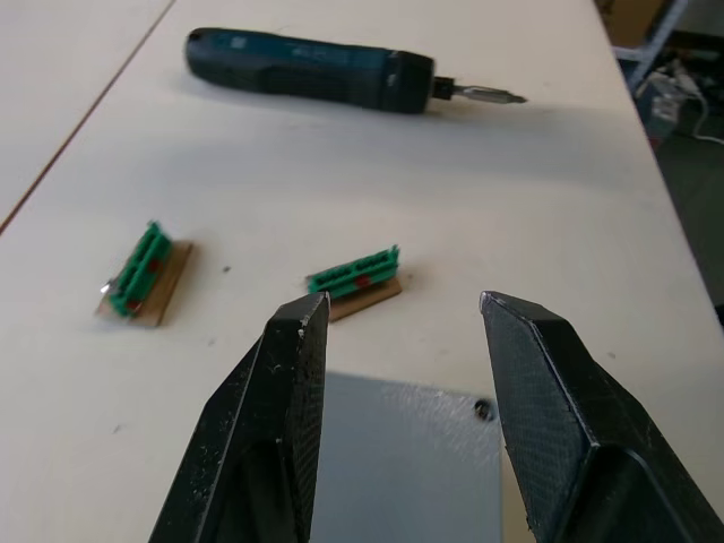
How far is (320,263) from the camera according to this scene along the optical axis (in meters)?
0.241

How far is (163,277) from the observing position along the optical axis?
0.735ft

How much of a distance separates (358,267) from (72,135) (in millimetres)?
219

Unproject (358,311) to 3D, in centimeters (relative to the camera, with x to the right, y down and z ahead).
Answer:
(-0.2, 2.0, 22.4)

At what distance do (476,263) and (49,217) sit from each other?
0.241 metres

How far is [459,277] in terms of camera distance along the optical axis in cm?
24.0

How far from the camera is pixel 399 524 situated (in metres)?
0.123

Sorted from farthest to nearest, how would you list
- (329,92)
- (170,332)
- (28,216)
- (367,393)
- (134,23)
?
(134,23) > (329,92) > (28,216) > (170,332) > (367,393)

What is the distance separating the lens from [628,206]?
28.5cm

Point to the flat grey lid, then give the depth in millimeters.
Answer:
[408, 454], 136 millimeters

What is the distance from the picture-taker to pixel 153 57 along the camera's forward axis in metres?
0.349

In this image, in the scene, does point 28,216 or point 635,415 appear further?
point 28,216

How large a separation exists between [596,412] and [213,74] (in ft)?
1.057

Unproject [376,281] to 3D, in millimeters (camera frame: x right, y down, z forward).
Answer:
(7, 5, 223)

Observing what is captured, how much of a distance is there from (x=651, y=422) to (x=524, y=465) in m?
0.023

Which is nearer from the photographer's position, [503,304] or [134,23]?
[503,304]

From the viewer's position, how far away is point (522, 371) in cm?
7.7

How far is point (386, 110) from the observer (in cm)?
31.3
